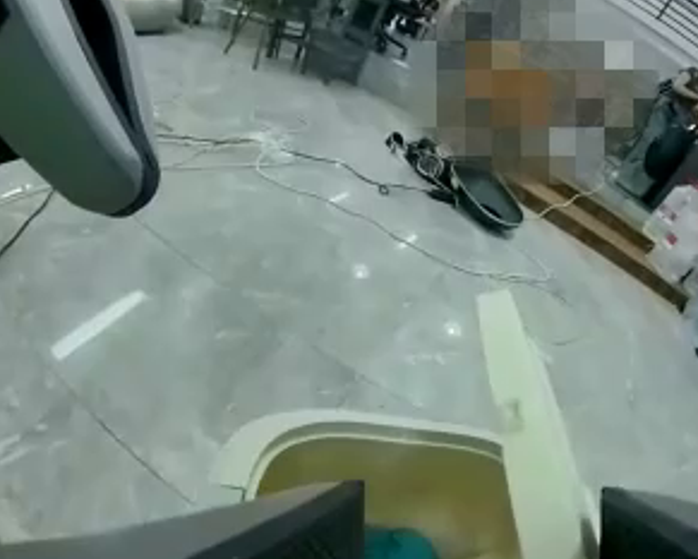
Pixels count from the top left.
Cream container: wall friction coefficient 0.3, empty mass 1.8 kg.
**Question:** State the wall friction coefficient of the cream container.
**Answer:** The cream container's wall friction coefficient is 0.3.

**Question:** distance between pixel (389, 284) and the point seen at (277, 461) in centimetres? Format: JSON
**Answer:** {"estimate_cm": 85.4}

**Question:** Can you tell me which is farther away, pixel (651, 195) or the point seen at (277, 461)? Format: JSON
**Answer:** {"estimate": "pixel (651, 195)"}

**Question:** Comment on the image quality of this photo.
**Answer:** The photo is somewhat soft and blurry, with bright light reflections on the floor and a pixelated patch near the top right.

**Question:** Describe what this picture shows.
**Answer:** A wrist or gripper camera looks down at an open cream-coloured container with a teal item inside, on a shiny grey floor with cables and a dark object lying further back.

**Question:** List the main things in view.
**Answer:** Open cream container, teal item, gripper jaws, cables, dark object on the floor, chairs, grey floor

